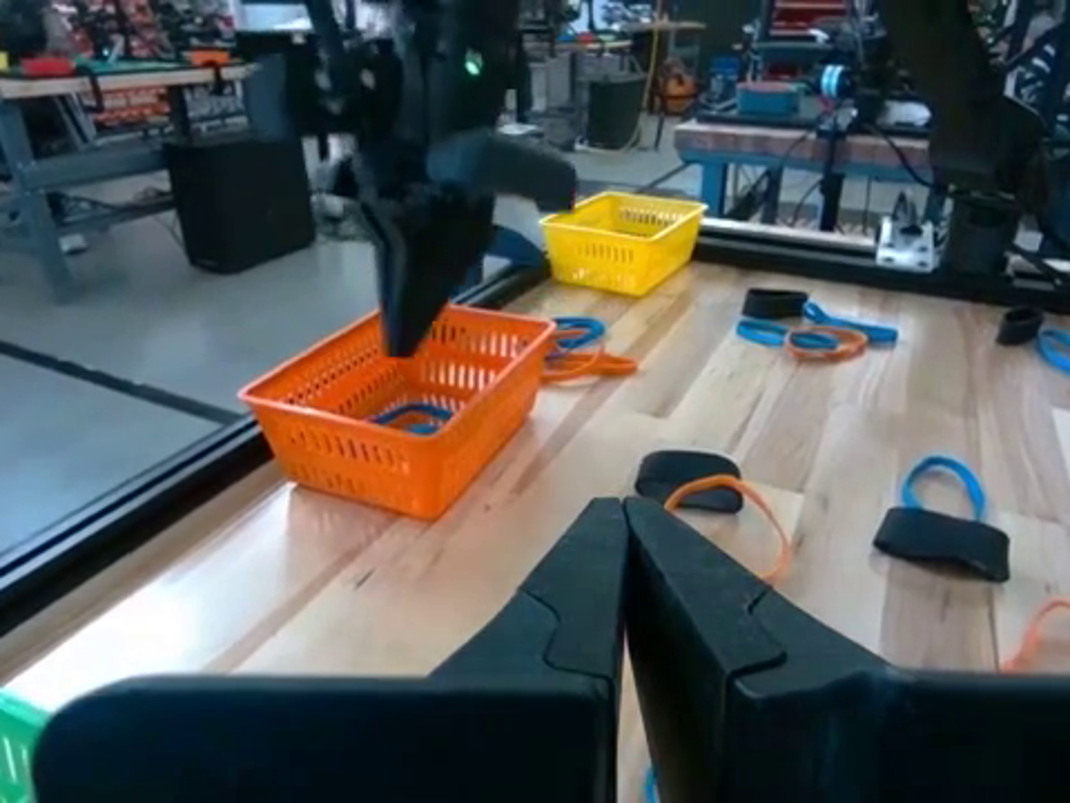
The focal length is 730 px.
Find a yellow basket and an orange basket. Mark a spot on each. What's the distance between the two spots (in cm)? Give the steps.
Yellow basket: at (638, 248), depth ≈ 61.6 cm
Orange basket: at (375, 465), depth ≈ 33.9 cm
Offset across the image ≈ 22.3 cm
Depth offset = 61.6 − 33.9 = 27.7 cm
Total distance = √(offset across the image² + depth offset²) = √(22.3² + 27.7²) = 35.6 cm
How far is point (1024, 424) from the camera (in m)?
0.451
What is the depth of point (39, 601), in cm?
29.7
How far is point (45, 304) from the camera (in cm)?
298.8
